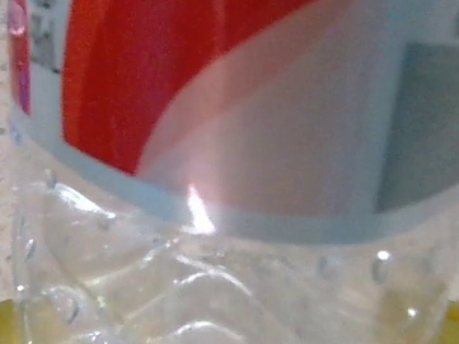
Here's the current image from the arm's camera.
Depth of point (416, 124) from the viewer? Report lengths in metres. 0.123 m.
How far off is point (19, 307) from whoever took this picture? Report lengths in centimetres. 8.4 cm.
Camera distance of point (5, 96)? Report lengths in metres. 0.158 m.
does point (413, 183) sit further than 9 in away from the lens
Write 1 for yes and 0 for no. 0
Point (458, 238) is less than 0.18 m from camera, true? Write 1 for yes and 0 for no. 1
